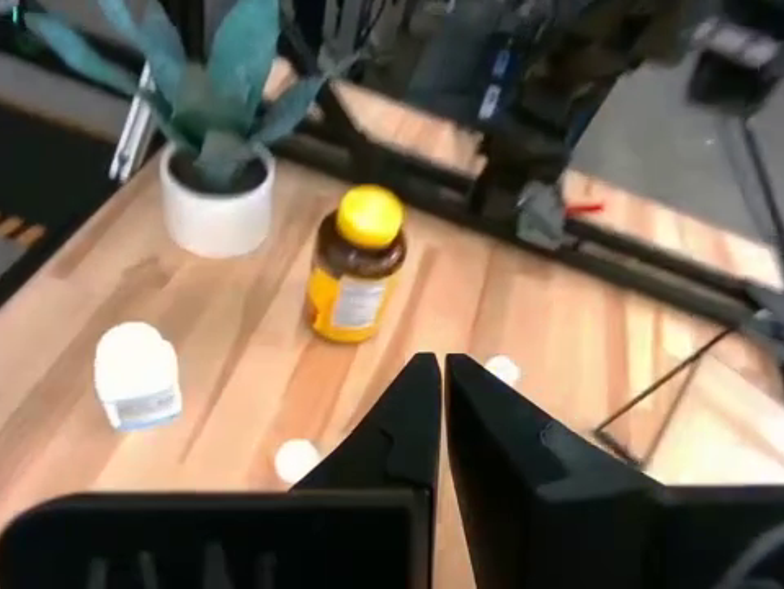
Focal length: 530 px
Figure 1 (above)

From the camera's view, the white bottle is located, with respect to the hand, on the left.
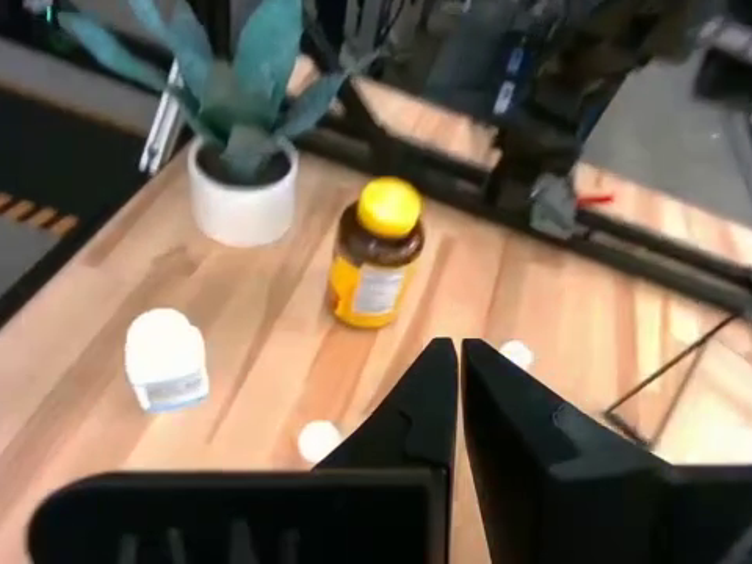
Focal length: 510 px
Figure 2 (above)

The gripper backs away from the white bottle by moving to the right.
